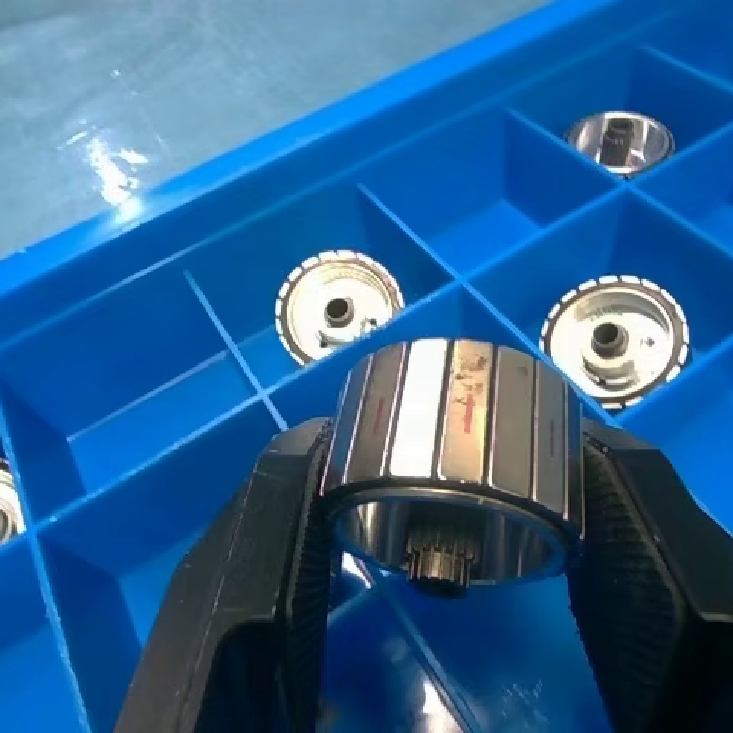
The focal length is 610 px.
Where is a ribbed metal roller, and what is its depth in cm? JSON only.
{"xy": [451, 480], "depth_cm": 7.0}
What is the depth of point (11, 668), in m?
0.144
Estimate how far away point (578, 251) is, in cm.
17.2
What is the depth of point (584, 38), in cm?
18.9
